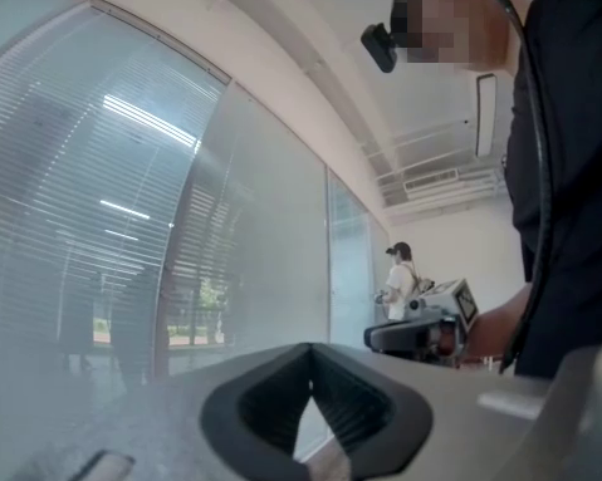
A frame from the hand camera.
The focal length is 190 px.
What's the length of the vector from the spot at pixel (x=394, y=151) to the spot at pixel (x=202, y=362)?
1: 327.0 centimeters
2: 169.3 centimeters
1
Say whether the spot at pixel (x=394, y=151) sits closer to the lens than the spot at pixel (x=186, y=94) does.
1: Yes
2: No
2
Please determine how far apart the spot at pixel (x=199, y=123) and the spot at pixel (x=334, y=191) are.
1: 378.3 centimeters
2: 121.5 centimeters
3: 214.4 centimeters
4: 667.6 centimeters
2
